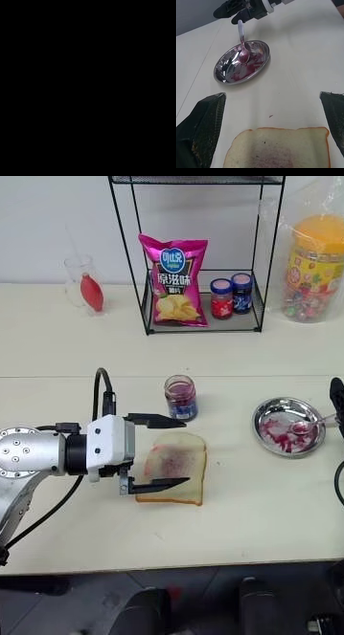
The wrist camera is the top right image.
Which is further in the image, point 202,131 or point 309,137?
point 309,137

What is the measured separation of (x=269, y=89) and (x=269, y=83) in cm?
1.3

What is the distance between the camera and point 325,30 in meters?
0.309

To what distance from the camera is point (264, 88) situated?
27.1 centimetres

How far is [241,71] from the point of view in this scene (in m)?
0.325

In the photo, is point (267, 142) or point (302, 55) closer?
point (267, 142)

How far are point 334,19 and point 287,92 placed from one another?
22.2 cm

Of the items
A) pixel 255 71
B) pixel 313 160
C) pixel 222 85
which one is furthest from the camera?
pixel 222 85

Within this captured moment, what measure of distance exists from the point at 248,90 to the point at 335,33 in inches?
8.65

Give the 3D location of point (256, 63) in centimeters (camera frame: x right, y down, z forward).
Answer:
(-0.9, -4.8, 32.1)

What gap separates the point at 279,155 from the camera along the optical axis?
174 millimetres

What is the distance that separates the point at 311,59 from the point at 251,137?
0.182 m

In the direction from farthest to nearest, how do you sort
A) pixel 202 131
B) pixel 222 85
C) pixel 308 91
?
pixel 222 85, pixel 308 91, pixel 202 131

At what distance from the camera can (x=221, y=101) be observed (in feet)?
0.302

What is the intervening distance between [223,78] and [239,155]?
0.183 meters

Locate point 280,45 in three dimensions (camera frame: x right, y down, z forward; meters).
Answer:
(0.050, -0.092, 0.337)

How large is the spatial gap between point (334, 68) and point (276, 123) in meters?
0.138

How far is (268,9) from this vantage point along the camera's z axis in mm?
282

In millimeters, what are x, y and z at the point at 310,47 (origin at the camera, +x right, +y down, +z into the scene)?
(106, -77, 293)

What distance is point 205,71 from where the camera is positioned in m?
0.400

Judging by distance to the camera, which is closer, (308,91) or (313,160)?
(313,160)

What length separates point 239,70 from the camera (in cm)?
32.9

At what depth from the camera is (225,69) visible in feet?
1.135
